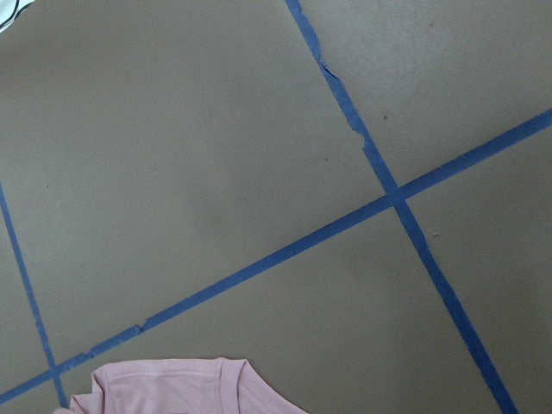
I'm trying to figure out how much farther back the spot at pixel (1, 327) is than the spot at pixel (511, 92). Any idea (metres)? Answer: From the viewpoint, the spot at pixel (1, 327) is farther than the spot at pixel (511, 92) by approximately 0.185 m.
depth of the spot at pixel (241, 249)
Report lengths in metres. Answer: In this image, the depth of the spot at pixel (241, 249) is roughly 0.346 m.
Please compute the straight-line distance between the spot at pixel (511, 92) and the spot at pixel (39, 179). Report lengths in metres. Answer: The distance from the spot at pixel (511, 92) to the spot at pixel (39, 179) is 0.466 m.
Find the depth of the spot at pixel (39, 179). Report lengths in metres. Answer: The spot at pixel (39, 179) has a depth from the camera of 0.449 m.
I'm wondering how far the spot at pixel (103, 348) is from the spot at pixel (117, 22). Report lengths in metres. Answer: A straight line from the spot at pixel (117, 22) to the spot at pixel (103, 348) would be 0.336 m long.
Estimate depth: the spot at pixel (117, 22). Report lengths in metres. Answer: The spot at pixel (117, 22) has a depth from the camera of 0.419 m.
Compute the norm of the vector from the spot at pixel (241, 249) to the spot at pixel (1, 327). Report lengths in metres. Answer: The straight-line distance between the spot at pixel (241, 249) and the spot at pixel (1, 327) is 0.326 m.
Range to the spot at pixel (153, 149) (metres)? Answer: Relative to the camera, the spot at pixel (153, 149) sits at a depth of 0.389 m.
